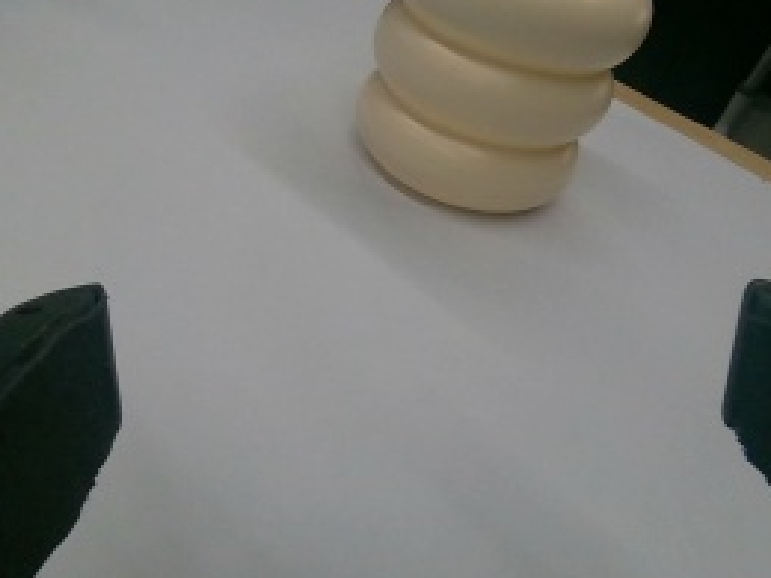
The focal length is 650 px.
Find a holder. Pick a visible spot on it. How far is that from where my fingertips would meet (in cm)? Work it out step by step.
Where the fingertips would meet: at (414, 301), depth ≈ 11.2 cm
Holder: at (505, 54), depth ≈ 22.9 cm
Forward = object depth − fingertip depth = 22.9 − 11.2 = 11.7 cm
Right of the fingertips ≈ 4.2 cm
Down from the fingertips ≈ -8.1 cm
Straight-line distance = √(forward² + right² + down²) = √(11.7² + 4.2² + (-8.1)²) = 14.8 cm
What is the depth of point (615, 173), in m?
0.343
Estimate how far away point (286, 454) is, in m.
0.167
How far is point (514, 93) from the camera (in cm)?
23.6
